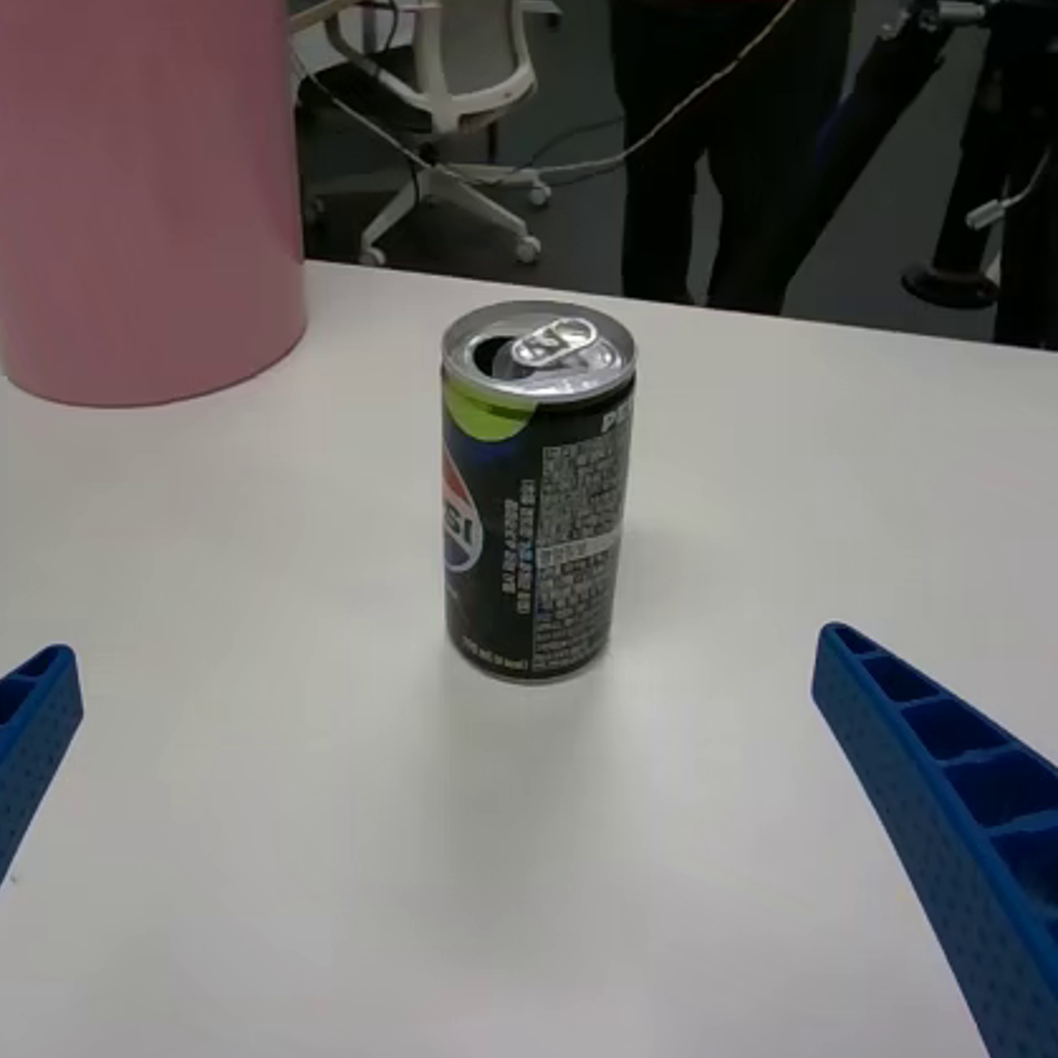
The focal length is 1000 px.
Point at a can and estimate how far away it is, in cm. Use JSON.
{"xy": [536, 493], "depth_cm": 26.1}
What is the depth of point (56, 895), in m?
0.242
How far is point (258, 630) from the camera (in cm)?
32.0
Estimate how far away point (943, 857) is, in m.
0.107
